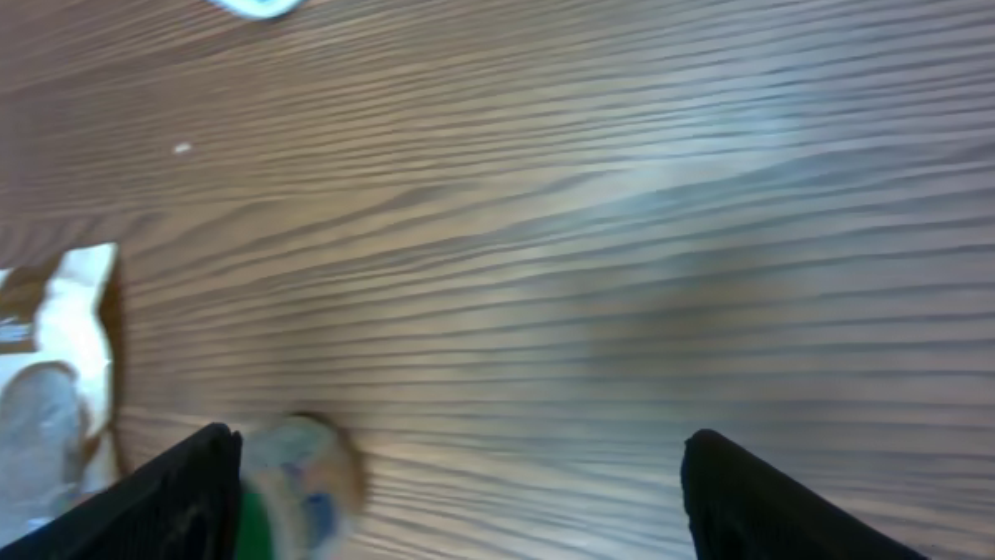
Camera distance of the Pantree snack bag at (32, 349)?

316 mm

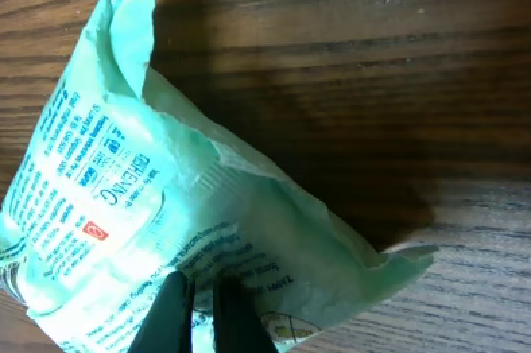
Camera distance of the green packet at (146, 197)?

87 mm

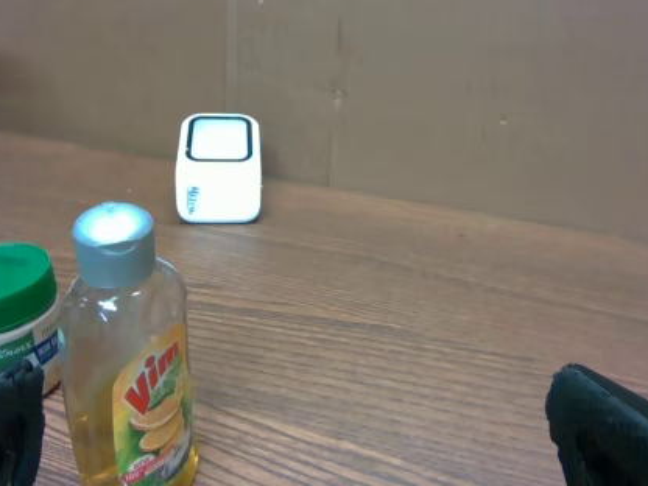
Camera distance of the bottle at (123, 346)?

213 mm

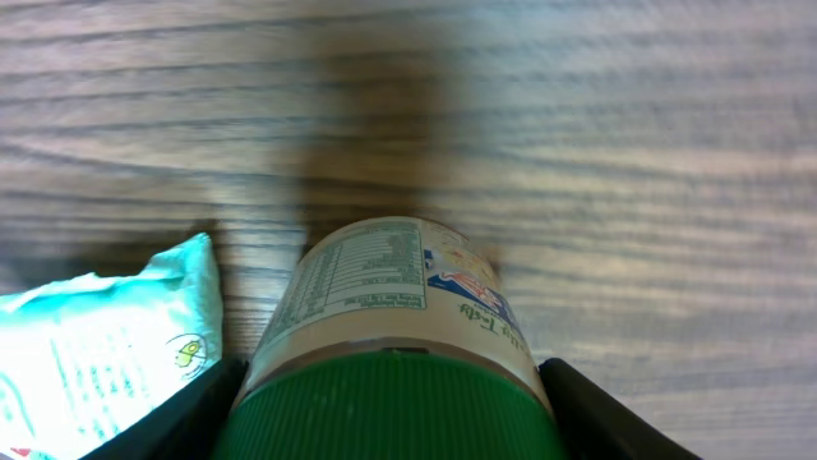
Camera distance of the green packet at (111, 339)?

103 mm

